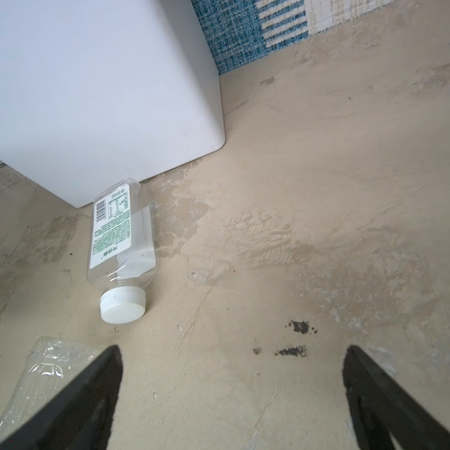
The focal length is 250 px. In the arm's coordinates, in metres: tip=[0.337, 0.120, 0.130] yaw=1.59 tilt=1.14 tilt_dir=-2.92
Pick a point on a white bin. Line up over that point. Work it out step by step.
White bin: pixel (53, 98)
Spot straight below the gripper: (293, 392)
Gap right in the picture ≈ -0.188 m
Gap up in the picture ≈ 0.243 m
Picture right, in the arm's axes = (cos(yaw), sin(yaw)) = (cos(1.59), sin(1.59)) = (-0.019, 1.000)
Picture up, in the arm's axes = (-sin(yaw), cos(yaw)) = (-1.000, -0.019)
Move = gap right × picture right + gap up × picture up = -0.188 × (-0.019, 1.000) + 0.243 × (-1.000, -0.019) = (-0.239, -0.193) m
Target = tip + move = (0.337, 0.120) + (-0.239, -0.193) = (0.098, -0.073) m
Length of the move = √((-0.239)² + (-0.193)²) = 0.307 m
Lined up before moving (within 0.02 m)? 0.307 ≥ 0.02, so no
